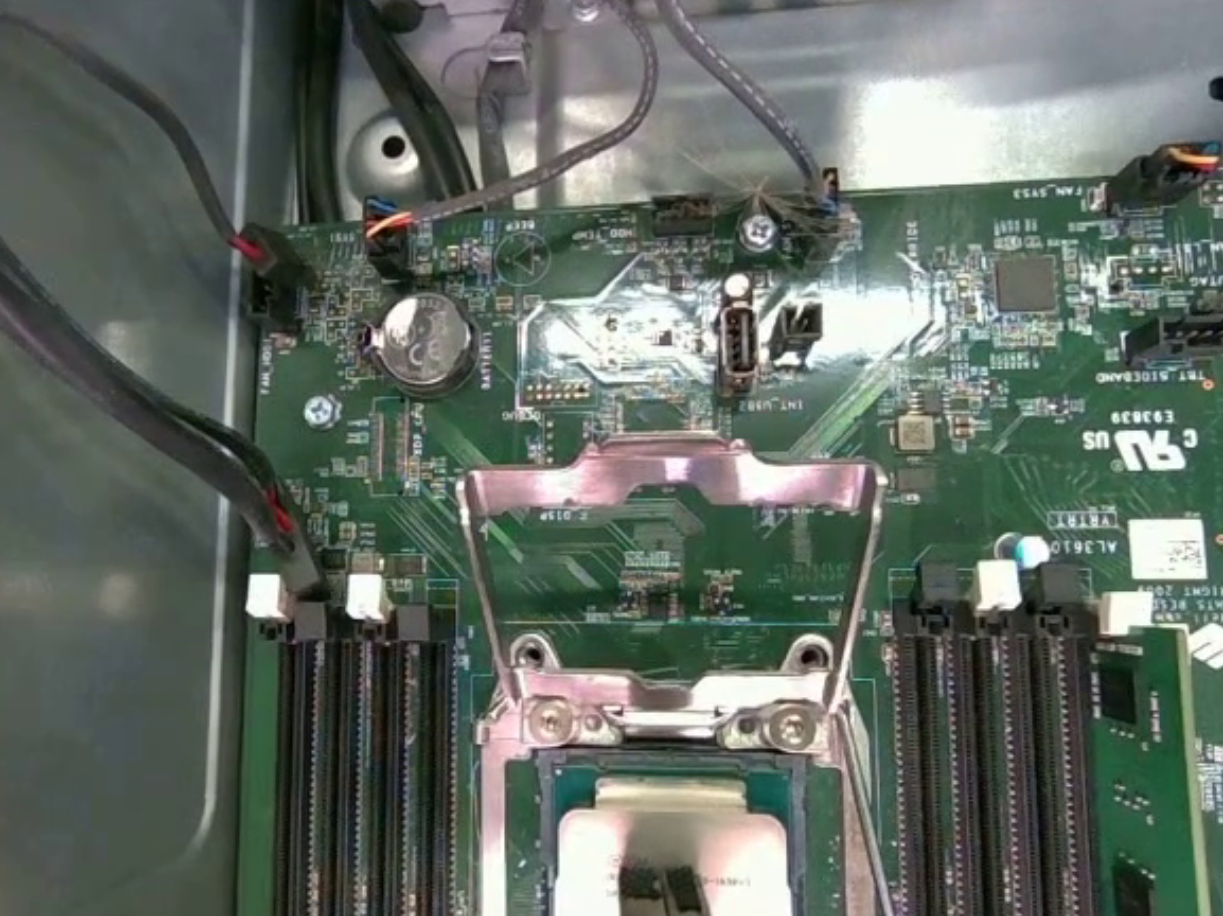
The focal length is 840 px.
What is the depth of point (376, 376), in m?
0.183
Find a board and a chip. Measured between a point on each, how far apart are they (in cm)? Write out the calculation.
Board: pixel (965, 367), depth ~ 16.7 cm
Chip: pixel (1026, 278), depth ~ 16.7 cm
Offset in the image plane ~ 2.2 cm
Depth offset = 16.7 - 16.7 = 0.0 cm
Straight-line distance = sqrt(offset in the image plane**2 + depth offset**2) = sqrt(2.2**2 + 0.0**2) = 2.2 cm
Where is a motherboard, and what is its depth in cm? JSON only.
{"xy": [776, 558], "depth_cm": 16.7}
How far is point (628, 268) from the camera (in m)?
0.179
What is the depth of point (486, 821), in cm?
16.8
